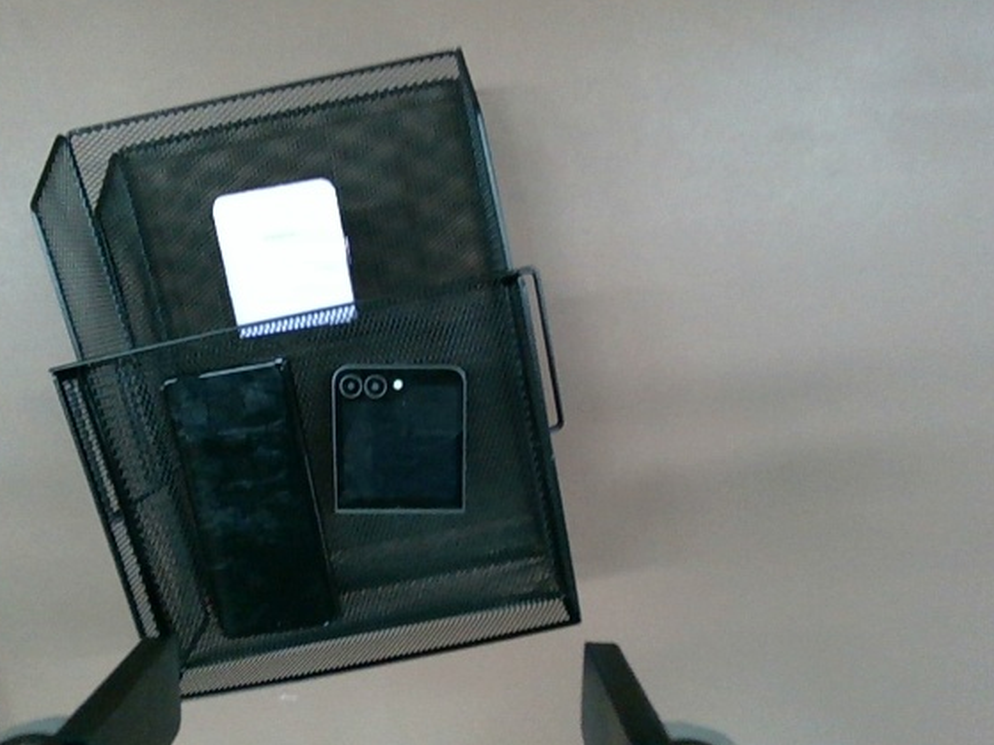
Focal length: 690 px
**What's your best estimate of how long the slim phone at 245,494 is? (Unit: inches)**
6.0 inches

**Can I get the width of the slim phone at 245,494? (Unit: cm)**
6.8 centimetres

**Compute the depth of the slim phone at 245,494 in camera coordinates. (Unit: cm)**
38.0 centimetres

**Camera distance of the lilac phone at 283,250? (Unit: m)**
0.404 metres

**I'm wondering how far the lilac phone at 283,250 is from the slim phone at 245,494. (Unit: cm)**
14.3 centimetres

